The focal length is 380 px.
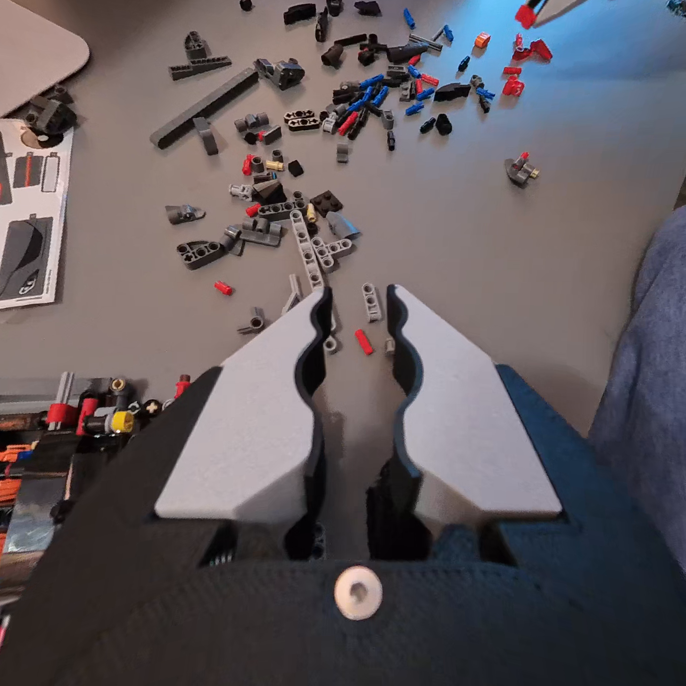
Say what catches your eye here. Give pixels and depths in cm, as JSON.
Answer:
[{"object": "red pin", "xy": [363, 341], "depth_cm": 21.6}, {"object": "long grey beam", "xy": [205, 108], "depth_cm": 27.6}, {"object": "short grey beam", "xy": [371, 302], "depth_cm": 22.8}, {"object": "red connector", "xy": [524, 15], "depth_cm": 26.2}]

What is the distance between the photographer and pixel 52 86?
0.283 meters

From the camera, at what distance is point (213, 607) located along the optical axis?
0.050 metres

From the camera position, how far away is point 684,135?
0.998ft

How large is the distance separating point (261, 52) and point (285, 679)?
39.4cm

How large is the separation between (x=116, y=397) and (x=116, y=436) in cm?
3.7

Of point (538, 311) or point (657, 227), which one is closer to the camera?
point (538, 311)

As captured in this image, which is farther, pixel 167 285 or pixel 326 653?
pixel 167 285

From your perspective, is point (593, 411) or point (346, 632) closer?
point (346, 632)

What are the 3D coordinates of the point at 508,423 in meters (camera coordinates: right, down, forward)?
(0.034, 0.016, 0.078)

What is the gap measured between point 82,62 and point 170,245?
0.603ft

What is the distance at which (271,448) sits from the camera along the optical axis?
0.075m

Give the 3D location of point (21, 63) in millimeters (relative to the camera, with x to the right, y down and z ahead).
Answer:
(-237, -208, 286)

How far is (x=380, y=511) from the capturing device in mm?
187

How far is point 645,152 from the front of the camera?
0.963 feet

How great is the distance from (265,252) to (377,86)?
0.179m

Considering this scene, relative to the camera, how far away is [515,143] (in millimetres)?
290

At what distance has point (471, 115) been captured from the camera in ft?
0.980
